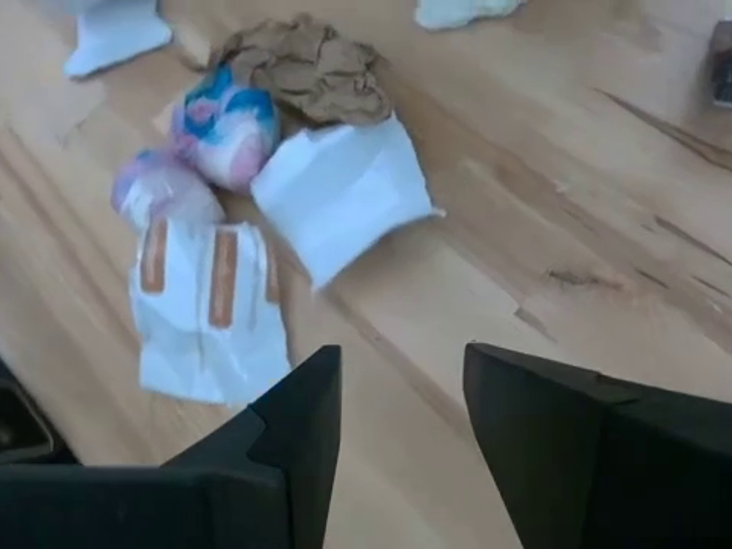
Work out how far the spot at (418,299) is from the camera's viewpoint.
1) 12.5 centimetres
2) 22.1 centimetres
Answer: 2)
Report the depth value at the spot at (49,118).
1) 44.9 centimetres
2) 17.2 centimetres
3) 27.8 centimetres
4) 10.7 centimetres
Answer: 3)
How far into the scene is the spot at (458,55), counting from the camera?
1) 24.8 centimetres
2) 51.4 centimetres
Answer: 1)
Guess how far the spot at (539,231) is from the lens.
1) 47.7 centimetres
2) 102.9 centimetres
3) 22.1 centimetres
Answer: 3)
How far is the spot at (581,133) from me, looking through this camera?
1) 11.1 centimetres
2) 47.4 centimetres
3) 22.9 centimetres
4) 5.3 centimetres
Answer: 3)
Does the spot at (95,133) or the spot at (151,171) sit farther from the camera?
1) the spot at (151,171)
2) the spot at (95,133)
Answer: 2)
